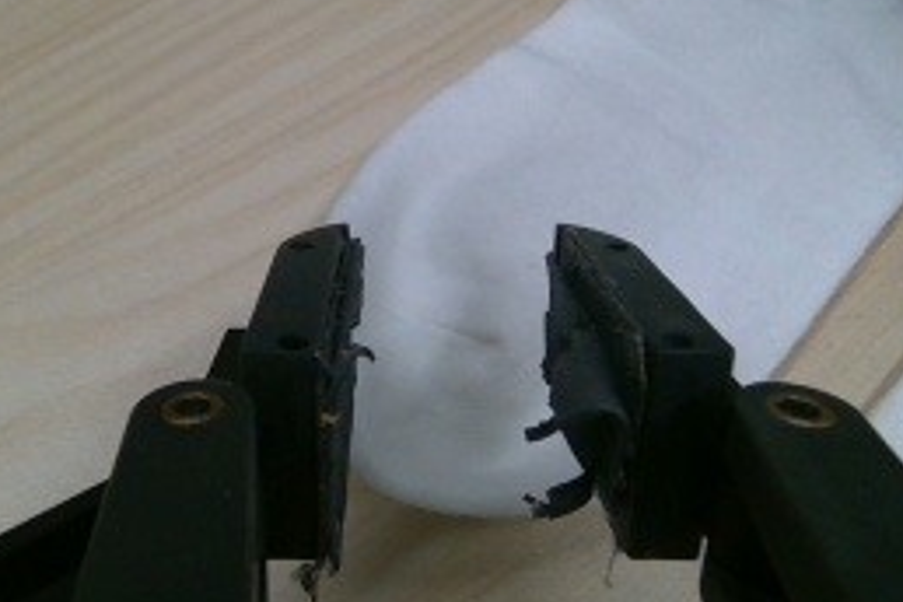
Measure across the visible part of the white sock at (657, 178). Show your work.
True size: about 8.4 cm
Edges: (531, 33), (795, 337)
Size in the image = sqrt((795 - 531)^2 + (337 - 33)^2) = 403 px
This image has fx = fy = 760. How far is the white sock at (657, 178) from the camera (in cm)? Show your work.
Distance = focal length * true size / size in the image = 760 * 8.4 / 403 = 15.8 cm
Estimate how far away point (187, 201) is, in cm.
14.6
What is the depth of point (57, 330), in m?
0.132
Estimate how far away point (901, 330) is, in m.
0.137
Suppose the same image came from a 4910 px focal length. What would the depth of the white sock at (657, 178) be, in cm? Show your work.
Distance = focal length * true size / size in the image = 4910 * 8.4 / 403 = 102.3 cm
